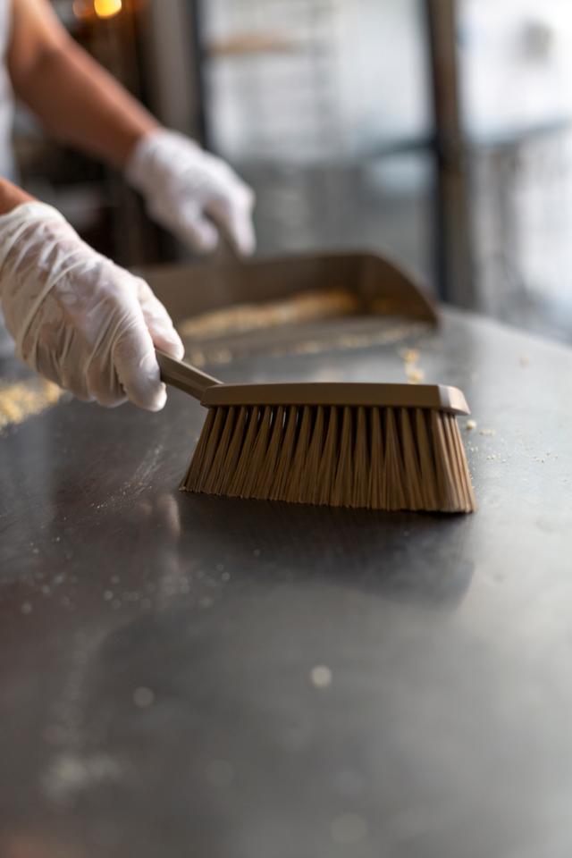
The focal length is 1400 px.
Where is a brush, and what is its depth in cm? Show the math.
Location: (329, 443)
Edge pixels: (163, 379), (466, 459)
Apparent size = √((466 − 163)² + (459 − 379)²) = 313 px
Physical size ≈ 18.5 cm
Distance = focal length × physical size / apparent size = 1400 × 18.5 / 313 = 82.7 cm
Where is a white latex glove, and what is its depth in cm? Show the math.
Location: (191, 191)
Edge pixels: (137, 144), (254, 246)
Apparent size = √((254 − 137)² + (246 − 144)²) = 155 px
Physical size ≈ 16.8 cm
Distance = focal length × physical size / apparent size = 1400 × 16.8 / 155 = 151.7 cm
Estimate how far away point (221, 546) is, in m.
0.771
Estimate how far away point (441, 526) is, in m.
0.769
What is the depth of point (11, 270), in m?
0.947
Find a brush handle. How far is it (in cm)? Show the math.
Location: (184, 375)
Edge pixels: (155, 353), (207, 389)
Apparent size = √((207 − 155)² + (389 − 353)²) = 63 px
Physical size ≈ 4.0 cm
Distance = focal length × physical size / apparent size = 1400 × 4.0 / 63 = 88.9 cm
